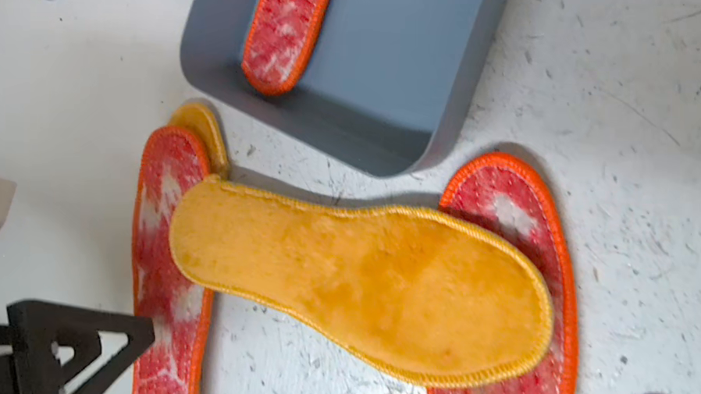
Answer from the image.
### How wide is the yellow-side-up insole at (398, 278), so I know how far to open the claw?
To grasp the yellow-side-up insole at (398, 278), the gripper must open about 7.2 centimeters.

